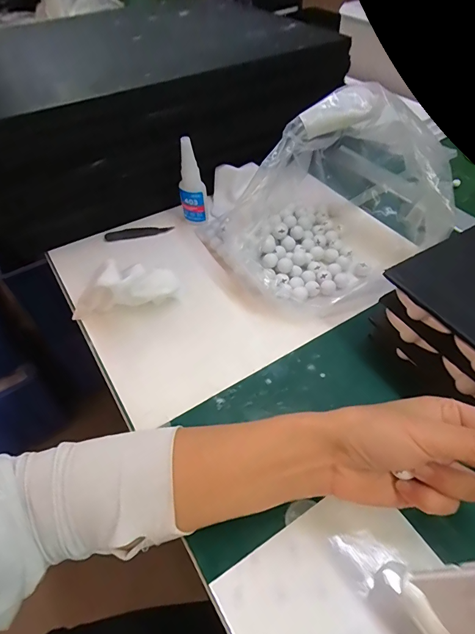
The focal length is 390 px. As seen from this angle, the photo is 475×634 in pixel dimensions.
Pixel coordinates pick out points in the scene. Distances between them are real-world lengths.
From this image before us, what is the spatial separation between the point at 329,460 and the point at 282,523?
2.87 inches

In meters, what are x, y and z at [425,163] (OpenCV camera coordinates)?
(0.186, -0.152, 0.385)

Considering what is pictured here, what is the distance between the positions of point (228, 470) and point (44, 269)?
2.644ft

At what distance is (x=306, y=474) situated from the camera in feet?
0.808

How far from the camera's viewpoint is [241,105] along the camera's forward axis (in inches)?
19.75

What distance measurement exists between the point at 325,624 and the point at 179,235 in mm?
421

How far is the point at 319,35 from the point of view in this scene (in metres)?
0.571

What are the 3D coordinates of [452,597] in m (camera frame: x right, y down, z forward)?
(0.111, 0.145, 0.200)

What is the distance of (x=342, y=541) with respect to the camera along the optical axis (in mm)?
268

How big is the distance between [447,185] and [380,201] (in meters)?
0.137

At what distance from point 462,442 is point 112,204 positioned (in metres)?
0.439

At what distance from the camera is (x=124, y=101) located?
0.421 m

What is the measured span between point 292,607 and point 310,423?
116mm

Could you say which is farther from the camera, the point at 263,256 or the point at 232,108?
the point at 232,108

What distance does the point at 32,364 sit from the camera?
40.10 inches

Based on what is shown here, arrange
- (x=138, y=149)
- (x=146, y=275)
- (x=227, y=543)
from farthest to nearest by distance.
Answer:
(x=138, y=149) > (x=146, y=275) > (x=227, y=543)

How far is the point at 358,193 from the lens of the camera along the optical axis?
527 millimetres

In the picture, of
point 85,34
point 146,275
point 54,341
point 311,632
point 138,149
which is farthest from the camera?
point 54,341

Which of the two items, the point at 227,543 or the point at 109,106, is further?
the point at 109,106

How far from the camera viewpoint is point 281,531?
27.3 cm

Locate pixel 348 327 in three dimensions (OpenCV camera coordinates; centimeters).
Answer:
(11.4, 1.1, 39.6)

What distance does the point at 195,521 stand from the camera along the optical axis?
25.4cm

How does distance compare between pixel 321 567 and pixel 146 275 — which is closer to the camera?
pixel 321 567
